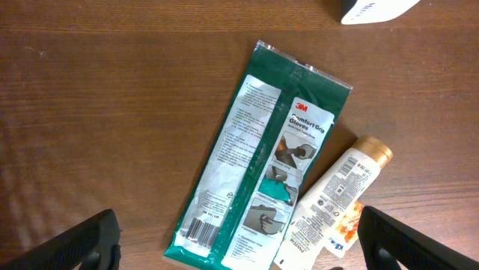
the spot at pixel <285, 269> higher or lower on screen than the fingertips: lower
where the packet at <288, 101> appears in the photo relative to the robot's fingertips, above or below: above
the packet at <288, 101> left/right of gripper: right
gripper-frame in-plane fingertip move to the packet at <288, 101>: right by 2 in, then down by 1 in
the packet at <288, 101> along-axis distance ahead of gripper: 9 in
